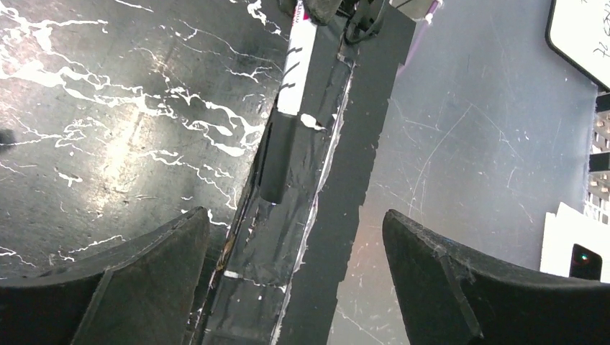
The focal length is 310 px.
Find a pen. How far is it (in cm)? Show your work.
Location: (276, 151)
Edge pixels: (276, 99), (300, 104)
Size in the image = sqrt((300 - 276)^2 + (104 - 99)^2) = 25 px
Real size: about 1.1 cm
Distance = focal length * real size / size in the image = 310 * 1.1 / 25 = 13.6 cm
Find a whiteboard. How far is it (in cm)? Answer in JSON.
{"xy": [579, 18], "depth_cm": 51.3}
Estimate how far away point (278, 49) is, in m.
0.32
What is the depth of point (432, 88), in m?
0.39
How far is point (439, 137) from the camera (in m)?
0.38
